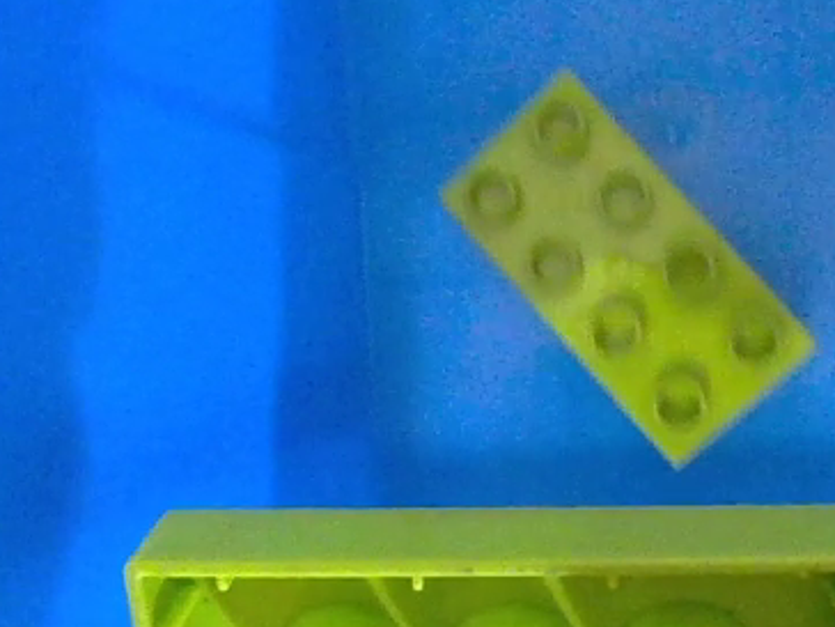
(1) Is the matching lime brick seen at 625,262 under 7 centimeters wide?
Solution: Yes.
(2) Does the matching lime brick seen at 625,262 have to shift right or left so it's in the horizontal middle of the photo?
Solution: Left.
